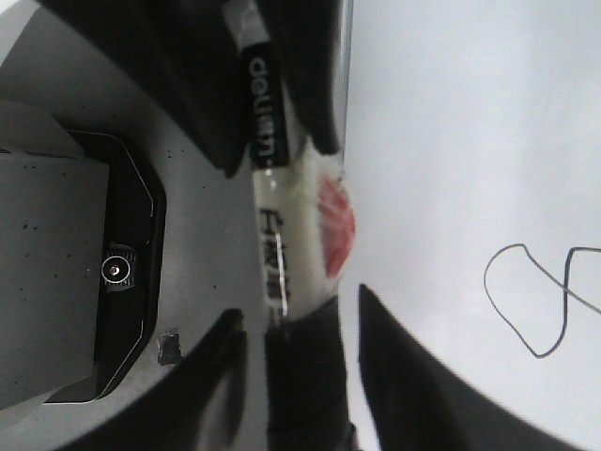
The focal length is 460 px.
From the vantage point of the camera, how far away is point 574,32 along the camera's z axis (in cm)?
29.0

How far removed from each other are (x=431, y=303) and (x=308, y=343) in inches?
10.42

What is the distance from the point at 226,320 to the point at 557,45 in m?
0.294

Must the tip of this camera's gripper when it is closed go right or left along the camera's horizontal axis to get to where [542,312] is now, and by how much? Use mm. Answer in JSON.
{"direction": "right", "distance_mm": 151}

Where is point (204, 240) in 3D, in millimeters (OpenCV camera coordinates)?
(-215, 58, 1065)

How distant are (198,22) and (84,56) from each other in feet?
3.568

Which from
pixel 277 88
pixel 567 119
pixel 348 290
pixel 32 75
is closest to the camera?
pixel 277 88

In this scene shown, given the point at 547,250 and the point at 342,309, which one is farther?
the point at 342,309

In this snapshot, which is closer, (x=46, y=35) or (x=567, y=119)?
(x=567, y=119)

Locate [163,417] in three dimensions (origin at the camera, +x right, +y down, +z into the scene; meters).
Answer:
(-0.020, 0.030, 0.069)

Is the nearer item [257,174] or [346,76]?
[257,174]

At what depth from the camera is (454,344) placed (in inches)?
13.18

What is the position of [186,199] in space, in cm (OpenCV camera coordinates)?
(-25.5, -3.4, 106.0)

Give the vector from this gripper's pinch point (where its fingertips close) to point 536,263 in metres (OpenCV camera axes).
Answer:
(0.150, -0.001, 0.182)

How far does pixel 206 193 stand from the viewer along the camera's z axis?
3.510 feet

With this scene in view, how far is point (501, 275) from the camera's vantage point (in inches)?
12.36

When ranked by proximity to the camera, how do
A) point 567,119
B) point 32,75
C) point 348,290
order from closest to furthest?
point 567,119
point 348,290
point 32,75

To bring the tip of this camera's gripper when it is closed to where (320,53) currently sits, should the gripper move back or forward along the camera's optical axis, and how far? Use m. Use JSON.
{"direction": "back", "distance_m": 0.035}

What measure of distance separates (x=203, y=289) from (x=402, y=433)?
1.022m

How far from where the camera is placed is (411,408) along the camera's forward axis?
0.071 metres

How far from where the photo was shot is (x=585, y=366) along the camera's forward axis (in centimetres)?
27.5

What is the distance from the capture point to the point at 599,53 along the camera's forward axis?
27.9cm

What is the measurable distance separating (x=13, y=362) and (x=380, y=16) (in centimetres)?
60.1

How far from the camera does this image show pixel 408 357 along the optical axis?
0.282ft

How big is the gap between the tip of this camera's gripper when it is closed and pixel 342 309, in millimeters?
307

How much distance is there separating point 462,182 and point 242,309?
0.824 m

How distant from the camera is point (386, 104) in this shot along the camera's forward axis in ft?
1.286
